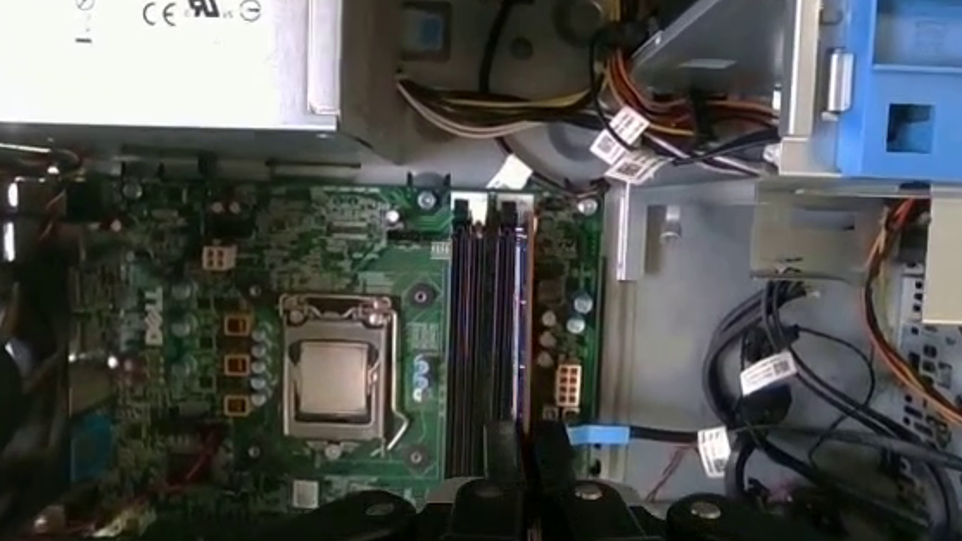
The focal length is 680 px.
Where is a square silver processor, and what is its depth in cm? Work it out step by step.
Location: (339, 337)
Edge pixels: (338, 296), (338, 439)
Size in the image = 439 - 296 = 143 px
Real size ≈ 6.6 cm
Depth = focal length · real size / size in the image = 680 · 6.6 / 143 = 31.4 cm
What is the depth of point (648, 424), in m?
0.33
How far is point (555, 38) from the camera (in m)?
0.31
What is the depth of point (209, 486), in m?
0.32
